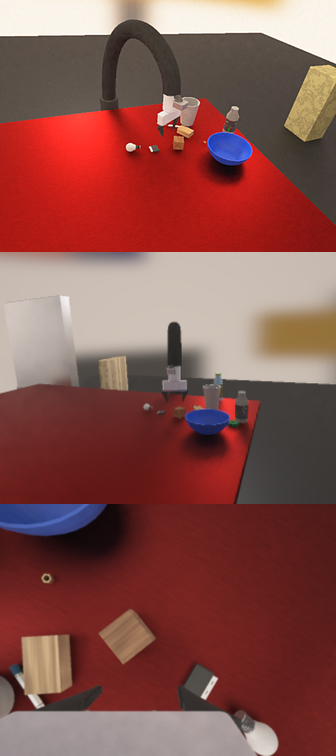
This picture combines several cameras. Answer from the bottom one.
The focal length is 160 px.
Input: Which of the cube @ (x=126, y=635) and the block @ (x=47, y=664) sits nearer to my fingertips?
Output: The cube.
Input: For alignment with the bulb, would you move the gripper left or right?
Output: Right.
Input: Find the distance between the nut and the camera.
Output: Approx. 189mm.
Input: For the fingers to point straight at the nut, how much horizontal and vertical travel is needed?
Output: 117mm left; 113mm up.
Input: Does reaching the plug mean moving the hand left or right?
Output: Right.
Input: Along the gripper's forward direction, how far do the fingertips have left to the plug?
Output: Approx. 47mm.
